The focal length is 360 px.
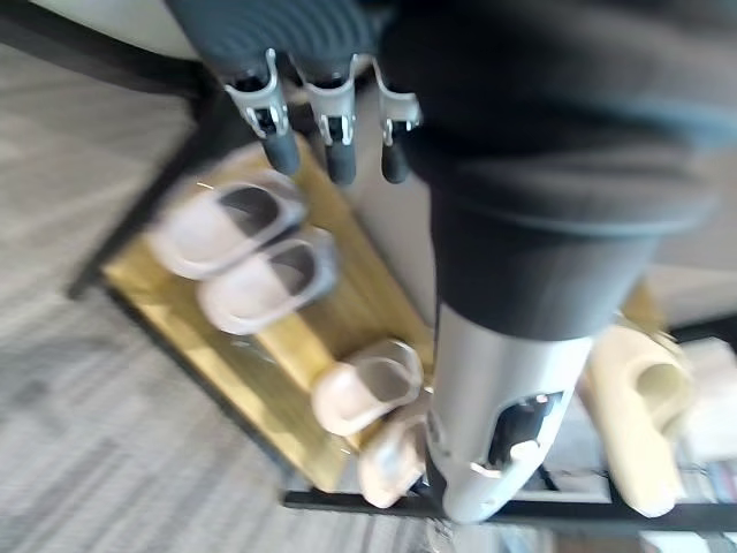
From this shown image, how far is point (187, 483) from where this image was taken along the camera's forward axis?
2.165ft

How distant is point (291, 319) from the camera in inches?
21.52

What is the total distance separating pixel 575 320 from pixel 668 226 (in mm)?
27

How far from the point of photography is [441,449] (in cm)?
13.5

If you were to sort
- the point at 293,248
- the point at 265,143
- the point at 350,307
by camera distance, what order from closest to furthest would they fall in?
the point at 265,143
the point at 293,248
the point at 350,307

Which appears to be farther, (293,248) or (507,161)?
(293,248)

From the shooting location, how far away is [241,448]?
0.763 meters

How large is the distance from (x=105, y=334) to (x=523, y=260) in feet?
2.386

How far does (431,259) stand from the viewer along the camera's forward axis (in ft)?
2.104

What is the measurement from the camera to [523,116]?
0.060 m

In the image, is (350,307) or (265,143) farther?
(350,307)

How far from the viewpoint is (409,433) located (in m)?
0.619

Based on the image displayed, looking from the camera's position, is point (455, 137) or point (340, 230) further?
point (340, 230)

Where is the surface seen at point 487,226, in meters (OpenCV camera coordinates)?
(0.024, -0.015, 0.077)

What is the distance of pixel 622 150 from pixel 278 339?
49.6 cm

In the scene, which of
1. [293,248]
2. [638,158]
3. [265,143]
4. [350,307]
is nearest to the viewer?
[638,158]

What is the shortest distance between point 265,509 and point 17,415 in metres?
0.482

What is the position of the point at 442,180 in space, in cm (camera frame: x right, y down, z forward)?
(1.4, -2.4, 7.5)

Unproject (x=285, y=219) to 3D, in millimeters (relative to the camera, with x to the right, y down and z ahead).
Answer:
(-128, -109, 505)

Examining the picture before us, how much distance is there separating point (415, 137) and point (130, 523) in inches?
29.71

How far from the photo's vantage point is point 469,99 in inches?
2.46

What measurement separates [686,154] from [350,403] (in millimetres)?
556

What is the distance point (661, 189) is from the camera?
6.3cm
